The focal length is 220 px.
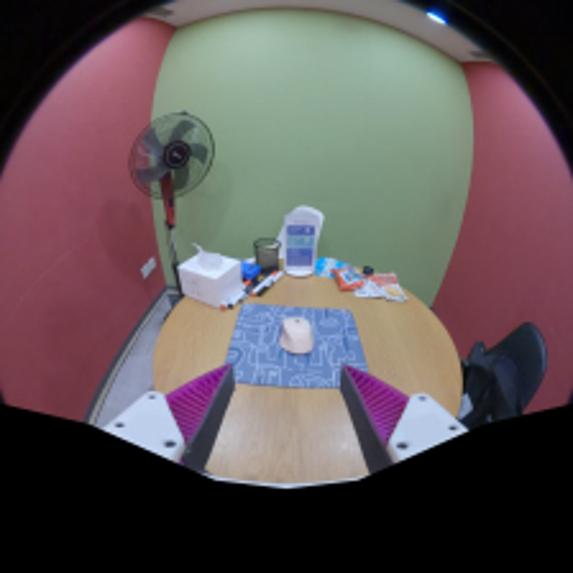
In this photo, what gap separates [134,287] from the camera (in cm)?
132.7

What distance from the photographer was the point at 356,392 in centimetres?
11.0

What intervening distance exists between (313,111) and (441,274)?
161.8 cm

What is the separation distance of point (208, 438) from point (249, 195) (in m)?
1.457

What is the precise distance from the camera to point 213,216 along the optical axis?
1.448 meters

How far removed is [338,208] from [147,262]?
1446mm

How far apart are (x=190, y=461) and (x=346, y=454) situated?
0.332 meters

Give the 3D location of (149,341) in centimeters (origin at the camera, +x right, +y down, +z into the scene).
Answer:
(-99.9, 40.5, 137.2)

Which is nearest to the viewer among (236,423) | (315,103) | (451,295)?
(236,423)

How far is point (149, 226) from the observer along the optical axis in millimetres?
1415

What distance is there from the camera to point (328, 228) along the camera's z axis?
1.476 m

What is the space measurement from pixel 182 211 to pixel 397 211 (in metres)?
1.518

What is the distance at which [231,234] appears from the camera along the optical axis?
4.990ft

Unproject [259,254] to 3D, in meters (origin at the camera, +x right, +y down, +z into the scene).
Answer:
(-0.087, -0.100, 0.712)

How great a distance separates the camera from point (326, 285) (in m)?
0.717

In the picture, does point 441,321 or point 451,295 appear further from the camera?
point 441,321

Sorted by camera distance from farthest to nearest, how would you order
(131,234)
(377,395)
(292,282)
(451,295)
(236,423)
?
(451,295) > (131,234) > (292,282) > (236,423) > (377,395)

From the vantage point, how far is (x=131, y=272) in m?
1.278

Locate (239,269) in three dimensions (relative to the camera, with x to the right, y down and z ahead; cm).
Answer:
(-13.6, -4.5, 62.7)

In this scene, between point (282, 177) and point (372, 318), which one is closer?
point (372, 318)

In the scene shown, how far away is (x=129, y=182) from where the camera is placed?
41.20 inches

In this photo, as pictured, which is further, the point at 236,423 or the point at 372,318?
the point at 372,318

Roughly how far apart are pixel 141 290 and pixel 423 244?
2.169 meters
